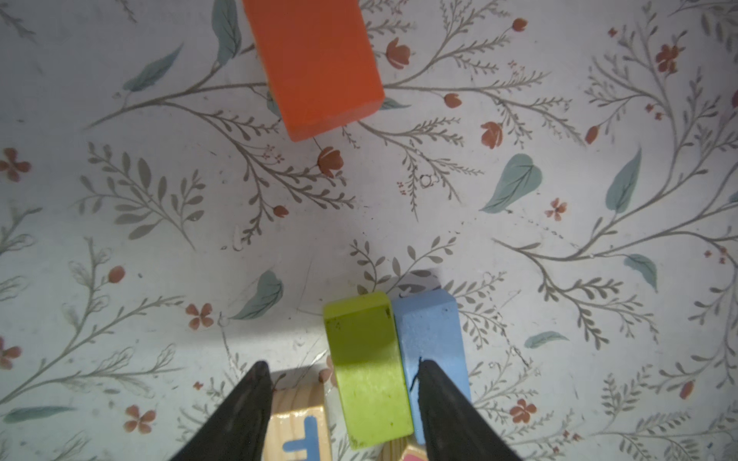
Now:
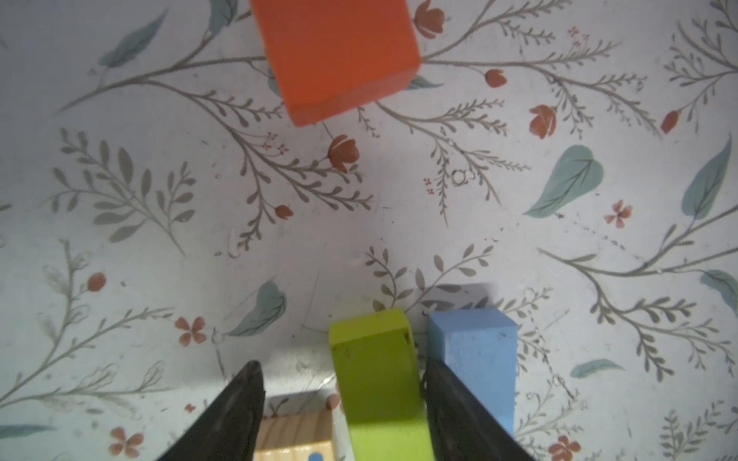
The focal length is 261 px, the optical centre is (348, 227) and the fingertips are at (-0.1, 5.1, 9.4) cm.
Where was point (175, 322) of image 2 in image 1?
[186, 309]
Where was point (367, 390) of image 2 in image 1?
[354, 359]
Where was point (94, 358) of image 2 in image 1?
[113, 343]
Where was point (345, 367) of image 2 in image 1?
[337, 342]
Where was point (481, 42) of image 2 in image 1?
[439, 71]
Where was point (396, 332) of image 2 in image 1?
[380, 313]
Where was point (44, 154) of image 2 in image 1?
[72, 164]
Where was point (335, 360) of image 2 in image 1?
[328, 338]
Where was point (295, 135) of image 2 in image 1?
[290, 146]
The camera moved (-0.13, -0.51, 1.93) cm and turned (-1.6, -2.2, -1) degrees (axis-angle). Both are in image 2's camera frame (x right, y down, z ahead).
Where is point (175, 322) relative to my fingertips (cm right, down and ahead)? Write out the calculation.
In image 1: (186, 309)
Lens distortion: small
With the camera's turn undone = (186, 309) rotated by (1.6, 2.2, 1) degrees = (200, 297)
Shift in x = 200 - 175 = 25 px
Pixels from centre = 200 - 348 = -148 px
Depth = (focal length · move right - pixels from centre · move ahead) / shift = (261 · (-0.13) - (-148) · 1.93) / 25 = (-33.93 - (-285.64)) / 25 = 251.71 / 25 = 10.1 cm
Right of the camera ≈ -6.7 cm
Down from the camera ≈ 3.5 cm
From the fingertips = (right, down, depth) - fingertips = (-6.7, 3.5, 10.1) - (-0.1, 5.1, 9.4) = (-6.6, -1.6, 0.7) cm
Would closing now pinch that exact spot? no
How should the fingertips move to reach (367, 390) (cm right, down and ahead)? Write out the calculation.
In image 1: (354, 359)
Lens distortion: small
With the camera's turn undone = (354, 359) rotated by (1.6, 2.2, 1) degrees = (362, 350)
Shift in y = 350 - 390 = -40 px
Pixels from centre = 350 - 227 = 123 px
Depth = (focal length · move down - pixels from centre · move ahead) / shift = (261 · (-0.51) - 123 · 1.93) / (-40) = (-133.11 - 237.39) / (-40) = -370.5 / (-40) = 9.3 cm
Right of the camera ≈ 0.7 cm
Down from the camera ≈ 5.4 cm
From the fingertips = (right, down, depth) - fingertips = (0.7, 5.4, 9.3) - (-0.1, 5.1, 9.4) = (0.8, 0.3, -0.1) cm
Would closing now pinch that exact spot? yes
